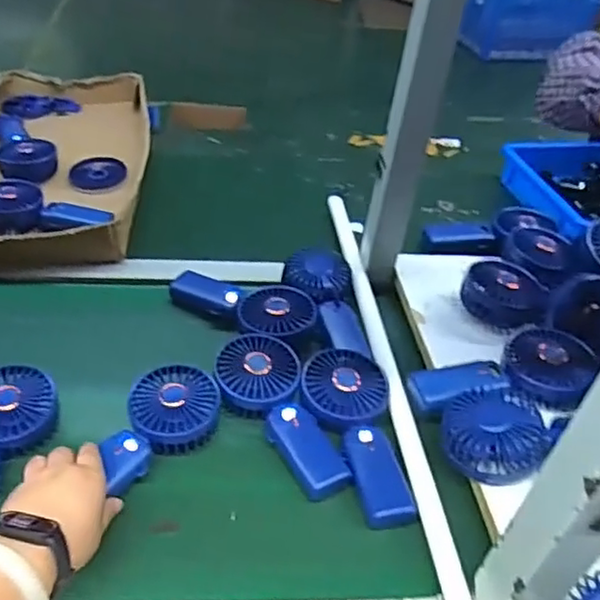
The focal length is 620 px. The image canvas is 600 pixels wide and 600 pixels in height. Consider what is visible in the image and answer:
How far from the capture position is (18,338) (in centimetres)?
76.2

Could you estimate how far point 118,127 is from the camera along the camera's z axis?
1.04 m

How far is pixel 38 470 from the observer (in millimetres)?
487

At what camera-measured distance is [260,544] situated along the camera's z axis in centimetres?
53.0

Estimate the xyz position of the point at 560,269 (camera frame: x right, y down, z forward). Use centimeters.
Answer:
(31.1, -3.7, 78.4)

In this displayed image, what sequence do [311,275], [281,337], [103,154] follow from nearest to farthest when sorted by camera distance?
1. [281,337]
2. [311,275]
3. [103,154]

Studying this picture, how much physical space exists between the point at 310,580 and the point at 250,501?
85mm

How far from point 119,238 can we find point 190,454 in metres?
0.32

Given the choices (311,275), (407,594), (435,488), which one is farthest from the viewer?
(311,275)

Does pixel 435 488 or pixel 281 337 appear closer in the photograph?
pixel 435 488

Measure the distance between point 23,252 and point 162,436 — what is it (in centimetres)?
32.5

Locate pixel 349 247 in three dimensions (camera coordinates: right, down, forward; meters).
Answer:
(0.063, -0.068, 0.827)

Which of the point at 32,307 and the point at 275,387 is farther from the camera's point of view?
the point at 32,307

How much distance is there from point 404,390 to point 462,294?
6.52 inches

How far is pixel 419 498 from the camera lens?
0.56 meters

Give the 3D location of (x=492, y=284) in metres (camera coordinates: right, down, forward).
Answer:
(0.218, -0.018, 0.738)

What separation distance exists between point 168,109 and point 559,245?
169.2 cm

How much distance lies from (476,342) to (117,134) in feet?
2.22

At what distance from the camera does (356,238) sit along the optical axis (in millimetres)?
848

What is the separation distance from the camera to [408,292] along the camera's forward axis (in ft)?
2.53

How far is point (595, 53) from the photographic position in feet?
3.61

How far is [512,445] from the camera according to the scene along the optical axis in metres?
0.54

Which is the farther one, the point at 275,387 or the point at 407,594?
the point at 275,387
